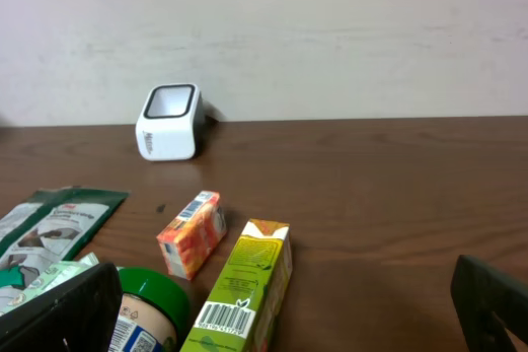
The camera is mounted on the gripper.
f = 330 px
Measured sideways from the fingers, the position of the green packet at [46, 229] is 25.9 centimetres left.
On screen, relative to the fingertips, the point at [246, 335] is lower.
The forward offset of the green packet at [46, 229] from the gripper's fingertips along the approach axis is 22.3 centimetres.
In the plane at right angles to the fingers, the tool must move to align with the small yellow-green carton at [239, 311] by 2.7 centimetres left and 10.0 centimetres down.
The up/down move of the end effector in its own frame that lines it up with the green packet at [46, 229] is 13.9 centimetres down.
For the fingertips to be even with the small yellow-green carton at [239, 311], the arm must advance 8.1 centimetres.
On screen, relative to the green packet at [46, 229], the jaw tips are lower.
